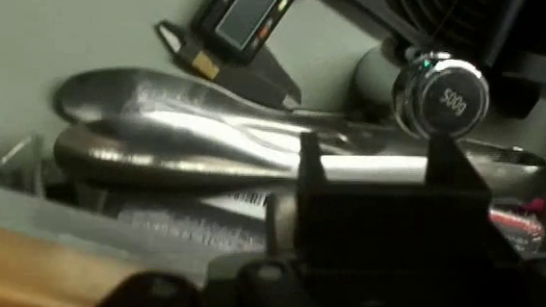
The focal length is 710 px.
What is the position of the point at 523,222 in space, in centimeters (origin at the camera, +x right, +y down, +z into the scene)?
(11.9, 3.3, 34.2)

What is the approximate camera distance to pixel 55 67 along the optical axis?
1.004 ft

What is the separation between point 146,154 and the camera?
274mm

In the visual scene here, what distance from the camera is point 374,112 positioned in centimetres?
33.0

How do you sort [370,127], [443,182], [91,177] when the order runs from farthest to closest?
[370,127] → [91,177] → [443,182]

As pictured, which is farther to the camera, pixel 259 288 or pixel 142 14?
pixel 142 14

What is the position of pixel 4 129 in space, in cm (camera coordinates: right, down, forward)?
(-11.8, -1.1, 30.6)

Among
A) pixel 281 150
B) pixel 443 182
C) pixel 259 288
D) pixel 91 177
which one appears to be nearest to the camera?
pixel 259 288

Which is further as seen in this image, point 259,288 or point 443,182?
point 443,182

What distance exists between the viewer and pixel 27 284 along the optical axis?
17.6 centimetres

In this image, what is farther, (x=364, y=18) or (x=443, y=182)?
(x=364, y=18)

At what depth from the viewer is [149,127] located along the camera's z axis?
27.9 centimetres

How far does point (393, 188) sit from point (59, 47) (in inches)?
8.16

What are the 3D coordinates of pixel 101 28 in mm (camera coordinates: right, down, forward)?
(-75, -55, 307)

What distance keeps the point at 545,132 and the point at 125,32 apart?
0.700 feet

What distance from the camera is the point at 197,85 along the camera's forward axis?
12.22 inches

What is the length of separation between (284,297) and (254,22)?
0.674ft

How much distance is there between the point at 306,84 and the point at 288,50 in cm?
1.8

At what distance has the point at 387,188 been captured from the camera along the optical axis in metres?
0.142

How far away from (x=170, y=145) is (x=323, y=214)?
0.146 metres

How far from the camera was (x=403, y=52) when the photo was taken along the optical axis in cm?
33.3

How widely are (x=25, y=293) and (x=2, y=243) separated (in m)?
0.027

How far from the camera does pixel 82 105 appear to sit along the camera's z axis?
306 millimetres
